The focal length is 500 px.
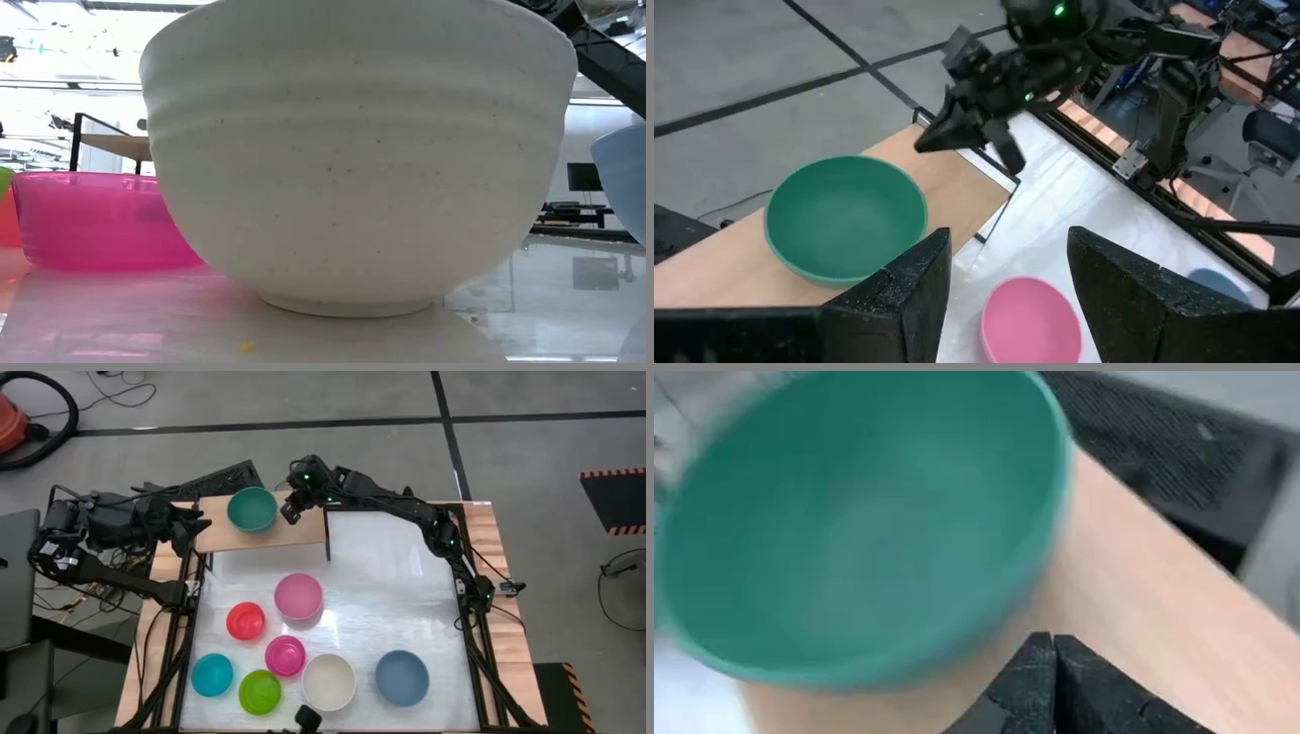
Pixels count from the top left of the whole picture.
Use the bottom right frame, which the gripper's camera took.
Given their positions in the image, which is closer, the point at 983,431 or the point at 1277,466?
the point at 983,431

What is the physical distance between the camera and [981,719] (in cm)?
6.7

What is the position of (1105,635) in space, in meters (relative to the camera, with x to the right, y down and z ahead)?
(0.052, 0.033, 0.194)

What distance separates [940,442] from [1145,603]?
11.4 centimetres

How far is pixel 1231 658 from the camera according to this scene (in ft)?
0.59

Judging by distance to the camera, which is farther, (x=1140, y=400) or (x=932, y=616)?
(x=1140, y=400)

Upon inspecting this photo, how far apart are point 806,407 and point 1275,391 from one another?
1793 millimetres

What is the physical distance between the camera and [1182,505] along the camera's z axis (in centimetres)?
70.9

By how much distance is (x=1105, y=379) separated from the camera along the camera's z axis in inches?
34.41

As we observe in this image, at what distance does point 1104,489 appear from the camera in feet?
0.76

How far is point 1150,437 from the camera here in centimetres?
78.6

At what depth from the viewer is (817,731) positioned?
0.20 metres

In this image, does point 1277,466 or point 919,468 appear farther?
point 1277,466

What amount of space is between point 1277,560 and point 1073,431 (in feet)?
2.58

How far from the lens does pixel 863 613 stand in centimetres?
20.9

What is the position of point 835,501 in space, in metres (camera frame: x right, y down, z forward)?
(-0.064, -0.023, 0.230)

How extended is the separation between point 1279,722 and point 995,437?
0.15m
